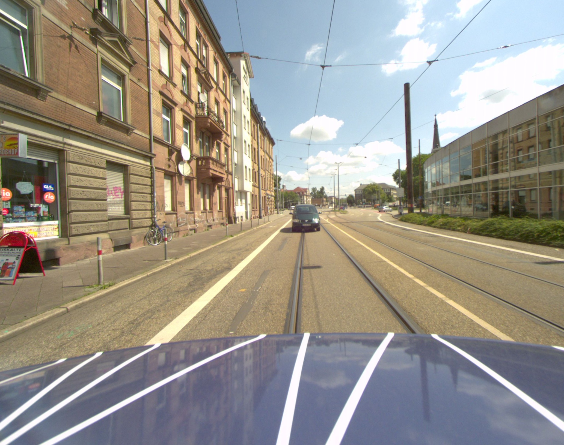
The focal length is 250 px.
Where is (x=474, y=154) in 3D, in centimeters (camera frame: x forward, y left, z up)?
(1791, -1533, 535)

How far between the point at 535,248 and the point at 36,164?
15.3 meters

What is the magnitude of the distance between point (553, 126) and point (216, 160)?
20.3 meters

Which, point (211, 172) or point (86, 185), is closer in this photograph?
point (86, 185)

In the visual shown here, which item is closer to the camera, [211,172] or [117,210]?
[117,210]

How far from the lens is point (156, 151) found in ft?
40.2

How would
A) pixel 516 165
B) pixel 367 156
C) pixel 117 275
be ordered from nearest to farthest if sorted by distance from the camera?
pixel 117 275 < pixel 516 165 < pixel 367 156

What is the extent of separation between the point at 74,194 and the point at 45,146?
1.46 meters

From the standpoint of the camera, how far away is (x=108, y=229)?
9494 millimetres

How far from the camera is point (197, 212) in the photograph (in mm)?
16554

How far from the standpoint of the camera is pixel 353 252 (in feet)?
27.3

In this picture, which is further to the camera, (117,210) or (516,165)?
(516,165)

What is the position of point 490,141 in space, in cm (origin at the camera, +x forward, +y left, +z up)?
(1601, -1502, 578)

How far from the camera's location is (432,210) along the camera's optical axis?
2790 cm

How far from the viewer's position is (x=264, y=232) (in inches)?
683

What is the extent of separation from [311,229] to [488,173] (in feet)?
44.7

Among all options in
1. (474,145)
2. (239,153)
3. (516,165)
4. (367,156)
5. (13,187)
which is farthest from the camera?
(367,156)

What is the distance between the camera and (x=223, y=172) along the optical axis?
62.3 feet

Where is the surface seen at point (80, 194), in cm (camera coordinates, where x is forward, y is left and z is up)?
(834, 613, 91)

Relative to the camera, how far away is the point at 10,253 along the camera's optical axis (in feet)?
20.1

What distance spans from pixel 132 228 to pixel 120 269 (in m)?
3.37

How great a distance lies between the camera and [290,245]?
35.5ft

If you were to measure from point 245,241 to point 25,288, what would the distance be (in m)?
8.12
